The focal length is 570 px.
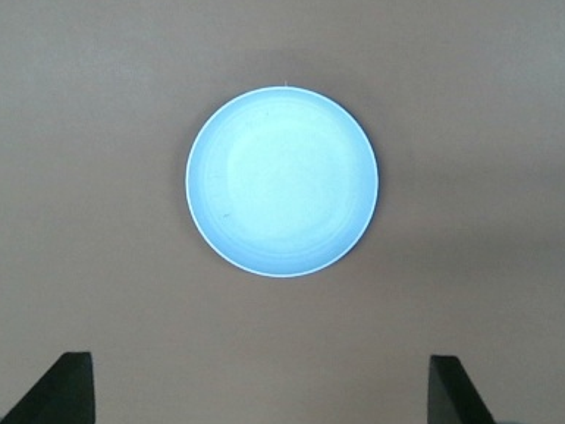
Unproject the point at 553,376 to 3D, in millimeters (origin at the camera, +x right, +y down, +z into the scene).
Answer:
(305, 184, 642)

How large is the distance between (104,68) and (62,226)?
17.9cm

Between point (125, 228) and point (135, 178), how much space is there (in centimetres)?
5.6

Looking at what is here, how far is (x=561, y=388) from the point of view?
0.64 metres

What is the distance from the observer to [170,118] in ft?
1.99

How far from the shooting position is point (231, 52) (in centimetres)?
59.1

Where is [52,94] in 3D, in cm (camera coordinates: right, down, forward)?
(-24.6, -12.6, 60.5)

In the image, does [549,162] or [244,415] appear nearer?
[549,162]

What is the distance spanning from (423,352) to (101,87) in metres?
0.46

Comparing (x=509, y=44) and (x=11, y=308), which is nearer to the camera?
(x=509, y=44)

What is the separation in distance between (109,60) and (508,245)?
0.47m

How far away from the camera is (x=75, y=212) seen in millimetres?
627

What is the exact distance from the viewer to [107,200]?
24.54 inches

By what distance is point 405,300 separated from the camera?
632 mm

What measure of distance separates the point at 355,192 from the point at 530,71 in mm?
225

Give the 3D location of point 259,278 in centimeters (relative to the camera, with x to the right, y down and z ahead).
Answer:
(-2.6, 7.2, 63.3)

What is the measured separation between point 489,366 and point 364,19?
40.5 centimetres

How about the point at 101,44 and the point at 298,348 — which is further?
the point at 298,348

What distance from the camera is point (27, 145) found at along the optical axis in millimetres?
616

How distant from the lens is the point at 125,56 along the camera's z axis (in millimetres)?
595

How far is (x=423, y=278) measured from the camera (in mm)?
627
